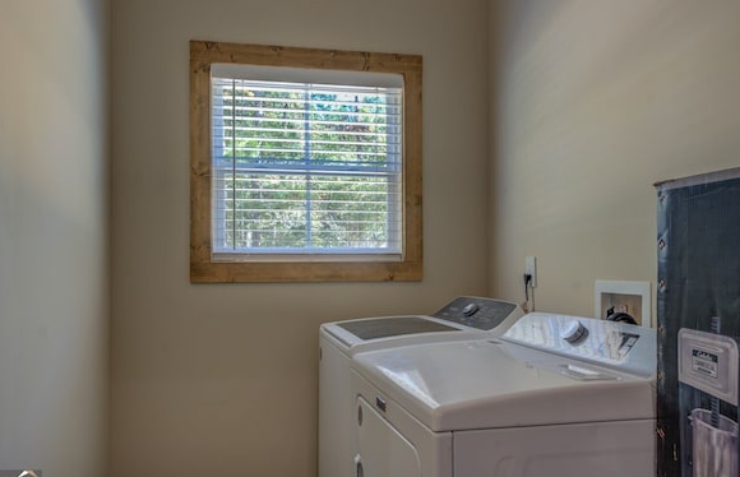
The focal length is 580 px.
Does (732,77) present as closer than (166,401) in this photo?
Yes

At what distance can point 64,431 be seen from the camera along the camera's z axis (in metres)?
1.81

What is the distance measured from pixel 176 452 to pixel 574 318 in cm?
173

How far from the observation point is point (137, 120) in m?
2.44

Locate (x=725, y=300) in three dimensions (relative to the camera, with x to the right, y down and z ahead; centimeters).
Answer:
(64, 11, 105)

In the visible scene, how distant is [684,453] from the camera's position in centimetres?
117

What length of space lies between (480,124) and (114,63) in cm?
163

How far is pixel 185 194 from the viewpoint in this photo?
2477 millimetres

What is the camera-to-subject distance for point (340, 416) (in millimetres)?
1985

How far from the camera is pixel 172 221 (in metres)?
2.46

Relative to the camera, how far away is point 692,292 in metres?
1.14

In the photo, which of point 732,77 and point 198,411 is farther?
point 198,411

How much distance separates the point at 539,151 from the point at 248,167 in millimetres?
1226

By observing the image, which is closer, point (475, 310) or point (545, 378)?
point (545, 378)

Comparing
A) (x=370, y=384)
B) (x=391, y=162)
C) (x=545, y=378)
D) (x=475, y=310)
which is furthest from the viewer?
(x=391, y=162)

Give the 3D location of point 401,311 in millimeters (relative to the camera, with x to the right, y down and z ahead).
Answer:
(142, 332, 2653)

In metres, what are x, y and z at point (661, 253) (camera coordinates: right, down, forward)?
(0.62, 0.03, 1.25)

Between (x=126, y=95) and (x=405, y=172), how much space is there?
4.05 ft

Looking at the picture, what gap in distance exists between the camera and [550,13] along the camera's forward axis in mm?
2148

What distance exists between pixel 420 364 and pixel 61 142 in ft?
4.11

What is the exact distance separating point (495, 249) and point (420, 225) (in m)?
0.36

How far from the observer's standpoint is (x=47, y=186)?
164 centimetres

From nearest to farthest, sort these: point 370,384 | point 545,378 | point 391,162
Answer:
point 545,378, point 370,384, point 391,162
